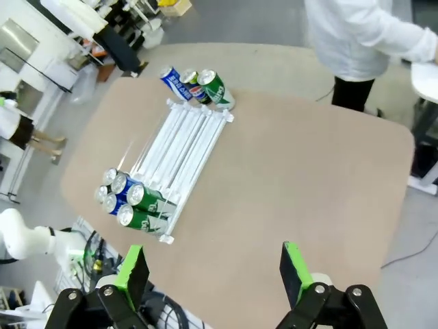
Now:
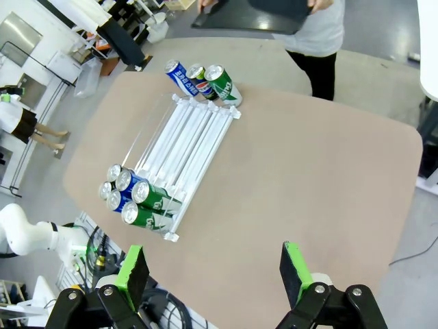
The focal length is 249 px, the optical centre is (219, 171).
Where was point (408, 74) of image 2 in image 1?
[402, 75]
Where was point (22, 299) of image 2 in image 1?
[21, 305]
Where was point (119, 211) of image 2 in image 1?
[115, 214]
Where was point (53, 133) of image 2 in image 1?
[50, 139]
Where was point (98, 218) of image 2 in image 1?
[94, 222]
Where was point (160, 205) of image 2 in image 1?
[155, 208]
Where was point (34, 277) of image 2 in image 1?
[32, 283]
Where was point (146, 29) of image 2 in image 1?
[141, 35]
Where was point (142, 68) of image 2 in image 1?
[137, 74]
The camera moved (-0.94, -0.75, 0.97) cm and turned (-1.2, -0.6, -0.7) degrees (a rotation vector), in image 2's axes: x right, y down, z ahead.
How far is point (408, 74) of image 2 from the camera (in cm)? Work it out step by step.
In image 1: (402, 75)
Lens distortion: too large to triangulate
Depth by eye ≈ 128.2 cm
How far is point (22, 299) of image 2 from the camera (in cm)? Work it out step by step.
In image 1: (21, 305)
Lens distortion: too large to triangulate
Depth by eye ≈ 220.0 cm
